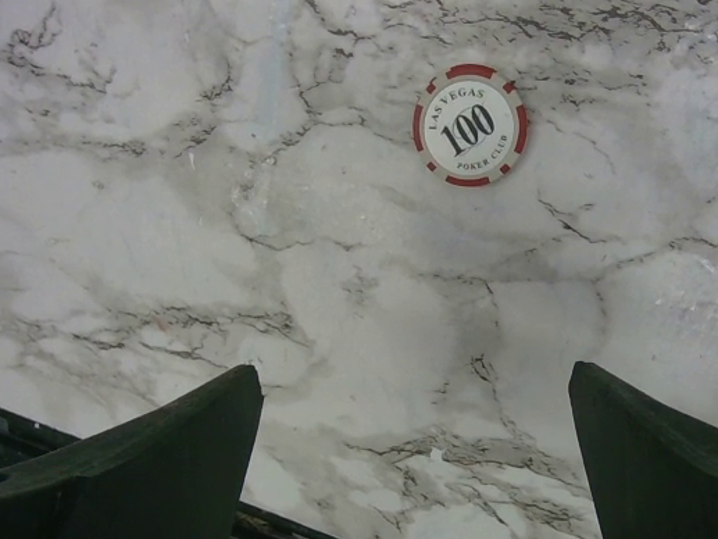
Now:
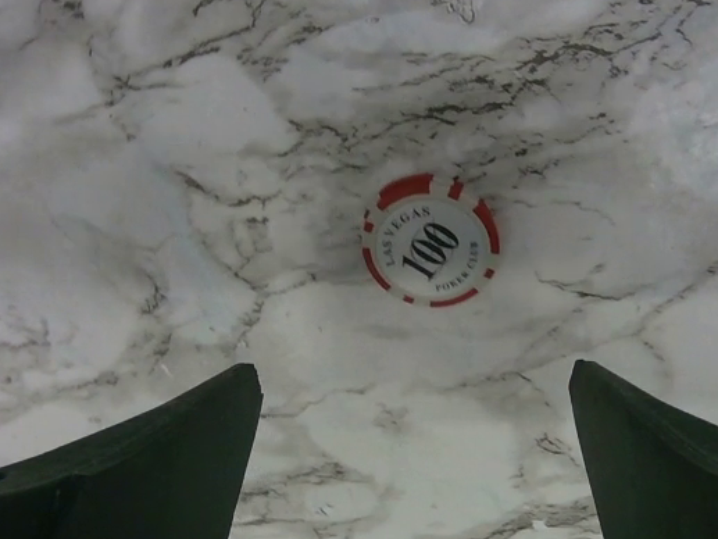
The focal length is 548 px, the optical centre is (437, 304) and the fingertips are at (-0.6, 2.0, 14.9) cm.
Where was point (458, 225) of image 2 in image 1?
[499, 116]
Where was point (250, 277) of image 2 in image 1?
[311, 100]
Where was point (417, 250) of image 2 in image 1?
[458, 125]
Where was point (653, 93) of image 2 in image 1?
[681, 75]
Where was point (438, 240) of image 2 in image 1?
[478, 122]
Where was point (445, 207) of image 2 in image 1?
[496, 96]
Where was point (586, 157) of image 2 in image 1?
[615, 106]
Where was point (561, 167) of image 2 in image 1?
[594, 106]
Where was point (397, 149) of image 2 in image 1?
[480, 39]
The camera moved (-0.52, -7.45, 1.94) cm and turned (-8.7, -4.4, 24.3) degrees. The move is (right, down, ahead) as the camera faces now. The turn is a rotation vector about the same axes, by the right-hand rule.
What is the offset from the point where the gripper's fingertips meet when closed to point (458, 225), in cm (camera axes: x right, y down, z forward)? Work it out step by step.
In image 1: (499, 116)
Lens distortion: small
Without the rotation = (499, 116) rotated by (8.7, 4.4, -24.3) degrees = (439, -1)
Disparity in y = -1 - 225 = -226 px
Pixels from centre = -1 - 304 = -305 px
Depth = (focal length * move down - pixels from centre * move ahead) / disparity = (548 * (-7.45) - (-305) * 1.94) / (-226) = (-4082.6 - (-591.7)) / (-226) = -3490.9 / (-226) = 15.4 cm
Right of the camera = (x - centre x) * depth / focal length = (458 - 437) * 15.4 / 548 = 0.6 cm
Down from the camera = (y - centre y) * depth / focal length = (225 - 304) * 15.4 / 548 = -2.2 cm
From the fingertips = (right, down, depth) - fingertips = (0.6, -2.2, 15.4) - (-0.6, 2.0, 14.9) = (1.2, -4.2, 0.5) cm
Would closing now pinch that exact spot? no
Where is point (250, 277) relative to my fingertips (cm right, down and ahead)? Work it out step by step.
In image 1: (311, 100)
Lens distortion: small
Without the rotation = (311, 100) rotated by (8.7, 4.4, -24.3) degrees = (254, 73)
Disparity in y = 73 - 277 = -204 px
Pixels from centre = 73 - 304 = -231 px
Depth = (focal length * move down - pixels from centre * move ahead) / disparity = (548 * (-7.45) - (-231) * 1.94) / (-204) = (-4082.6 - (-448.14)) / (-204) = -3634.46 / (-204) = 17.8 cm
Right of the camera = (x - centre x) * depth / focal length = (250 - 437) * 17.8 / 548 = -6.1 cm
Down from the camera = (y - centre y) * depth / focal length = (277 - 304) * 17.8 / 548 = -0.9 cm
From the fingertips = (right, down, depth) - fingertips = (-6.1, -0.9, 17.8) - (-0.6, 2.0, 14.9) = (-5.5, -2.9, 2.9) cm
Would closing now pinch that exact spot? no
